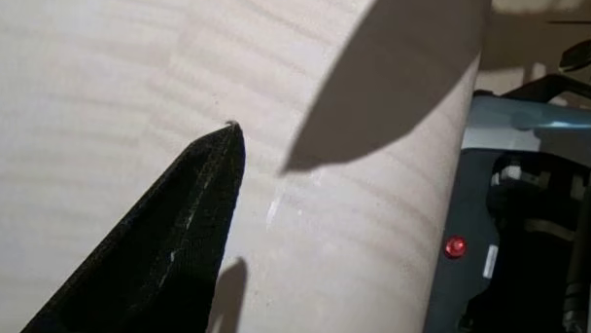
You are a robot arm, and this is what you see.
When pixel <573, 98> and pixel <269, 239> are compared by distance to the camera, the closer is pixel <269, 239>.
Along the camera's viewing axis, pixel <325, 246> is 25.3 centimetres out.
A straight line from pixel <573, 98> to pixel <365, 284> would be 79.5 centimetres long.
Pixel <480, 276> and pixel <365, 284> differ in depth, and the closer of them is pixel <365, 284>.
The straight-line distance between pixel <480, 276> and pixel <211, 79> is 63.1 centimetres.
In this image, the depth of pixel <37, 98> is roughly 26.1 centimetres.
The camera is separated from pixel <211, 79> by 26.7 centimetres.
